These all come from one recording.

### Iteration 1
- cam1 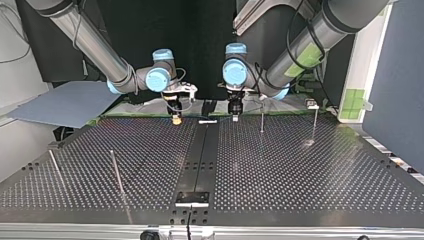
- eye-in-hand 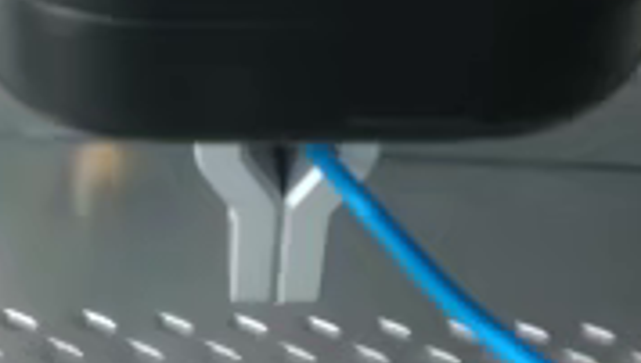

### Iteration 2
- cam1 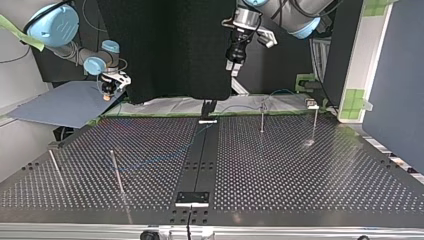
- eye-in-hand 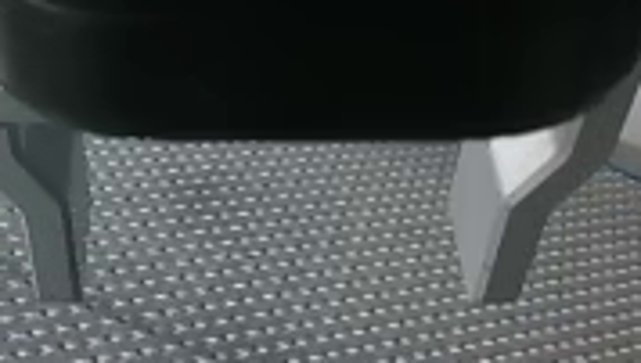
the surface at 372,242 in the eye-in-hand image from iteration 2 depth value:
780 millimetres
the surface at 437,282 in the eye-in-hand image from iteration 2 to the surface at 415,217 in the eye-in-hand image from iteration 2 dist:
78 millimetres
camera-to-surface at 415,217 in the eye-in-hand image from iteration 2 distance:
826 millimetres
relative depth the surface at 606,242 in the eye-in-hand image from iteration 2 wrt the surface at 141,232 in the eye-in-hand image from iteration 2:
168 millimetres
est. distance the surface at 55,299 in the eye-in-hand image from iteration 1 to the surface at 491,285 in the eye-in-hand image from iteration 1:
124 millimetres
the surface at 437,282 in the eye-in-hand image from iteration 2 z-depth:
761 millimetres
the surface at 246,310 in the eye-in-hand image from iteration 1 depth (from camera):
288 millimetres
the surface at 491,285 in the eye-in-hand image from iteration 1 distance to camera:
319 millimetres
